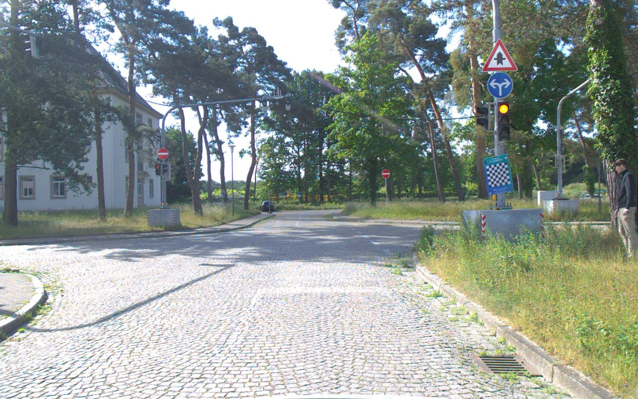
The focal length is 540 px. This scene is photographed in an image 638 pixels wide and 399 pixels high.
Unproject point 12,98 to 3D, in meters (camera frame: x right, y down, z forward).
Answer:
(-14.23, -4.25, 24.52)

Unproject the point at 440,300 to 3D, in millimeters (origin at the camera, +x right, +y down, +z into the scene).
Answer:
(1814, 1547, 8348)

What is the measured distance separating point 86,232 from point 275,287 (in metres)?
19.4

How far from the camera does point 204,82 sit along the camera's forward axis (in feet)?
112

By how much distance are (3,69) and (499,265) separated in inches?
990

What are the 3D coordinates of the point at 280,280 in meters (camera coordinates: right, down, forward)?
(-0.83, 1.51, 10.17)

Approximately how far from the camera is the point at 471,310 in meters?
7.47

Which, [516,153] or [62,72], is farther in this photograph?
[516,153]

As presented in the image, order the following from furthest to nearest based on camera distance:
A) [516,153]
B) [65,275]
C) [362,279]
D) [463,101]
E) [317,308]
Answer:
[516,153] → [463,101] → [65,275] → [362,279] → [317,308]

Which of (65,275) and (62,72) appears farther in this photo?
(62,72)

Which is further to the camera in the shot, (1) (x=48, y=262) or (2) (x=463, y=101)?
(2) (x=463, y=101)

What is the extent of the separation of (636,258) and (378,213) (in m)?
29.9

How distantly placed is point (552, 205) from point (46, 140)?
26.0 metres

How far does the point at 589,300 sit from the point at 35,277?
11.8 m

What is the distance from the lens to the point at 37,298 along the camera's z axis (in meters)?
9.27

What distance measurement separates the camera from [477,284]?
317 inches

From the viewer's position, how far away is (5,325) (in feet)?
22.9

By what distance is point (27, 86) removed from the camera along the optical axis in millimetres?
25403

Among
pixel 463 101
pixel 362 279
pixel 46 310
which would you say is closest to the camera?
pixel 46 310

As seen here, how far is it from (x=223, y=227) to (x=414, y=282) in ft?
74.5

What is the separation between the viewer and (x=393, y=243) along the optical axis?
58.8 ft

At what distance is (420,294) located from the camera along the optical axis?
8.88 metres

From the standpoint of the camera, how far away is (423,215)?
1371 inches
